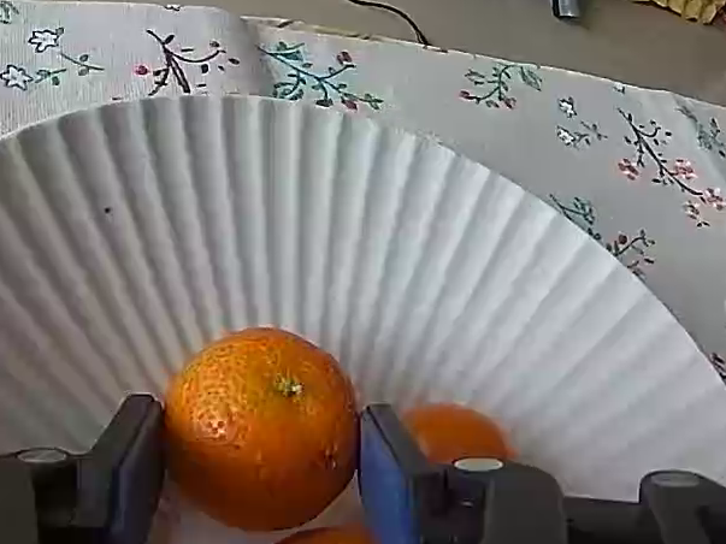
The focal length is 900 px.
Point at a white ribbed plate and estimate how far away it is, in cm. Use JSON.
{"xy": [68, 262], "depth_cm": 16.7}
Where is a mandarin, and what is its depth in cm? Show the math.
Location: (261, 420)
Opposite edges: (261, 327), (261, 530)
Size in pixels = 530 - 327 = 203 px
True size: about 3.4 cm
Distance from the camera = focal length * true size / size in pixels = 900 * 3.4 / 203 = 15.1 cm
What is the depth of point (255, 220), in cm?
19.4
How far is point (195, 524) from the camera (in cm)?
16.5
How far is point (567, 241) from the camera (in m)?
0.212
